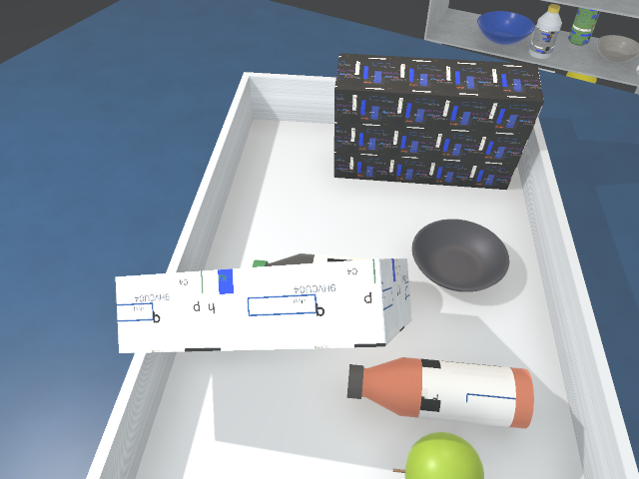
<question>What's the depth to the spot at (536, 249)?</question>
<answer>64.6 cm</answer>
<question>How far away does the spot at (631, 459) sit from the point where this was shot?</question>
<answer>40.9 cm</answer>
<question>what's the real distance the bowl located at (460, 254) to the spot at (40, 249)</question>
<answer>49.5 cm</answer>
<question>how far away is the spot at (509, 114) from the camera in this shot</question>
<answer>61.5 cm</answer>
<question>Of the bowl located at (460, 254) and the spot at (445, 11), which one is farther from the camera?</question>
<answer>the spot at (445, 11)</answer>
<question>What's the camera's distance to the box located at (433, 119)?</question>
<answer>63.3 cm</answer>
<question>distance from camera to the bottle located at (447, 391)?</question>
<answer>47.3 cm</answer>
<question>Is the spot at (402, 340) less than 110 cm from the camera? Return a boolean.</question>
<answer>true</answer>
